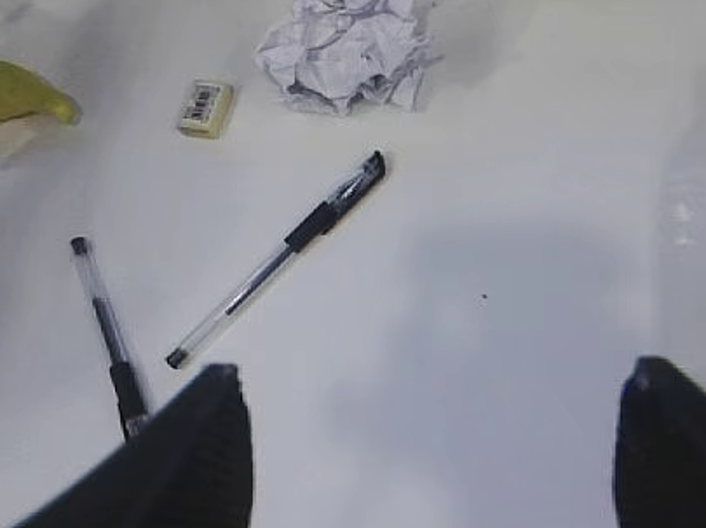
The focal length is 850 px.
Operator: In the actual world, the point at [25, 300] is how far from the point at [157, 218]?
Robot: They're about 8.6 centimeters apart.
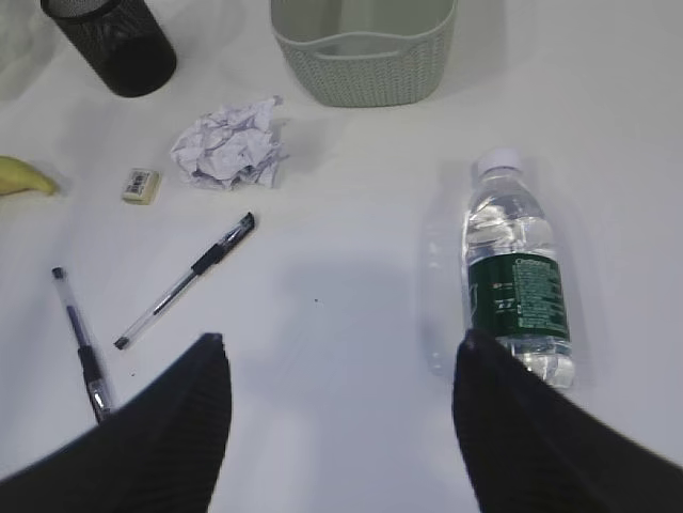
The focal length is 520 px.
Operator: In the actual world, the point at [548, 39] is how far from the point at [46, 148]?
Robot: They're about 49.8 centimeters apart.
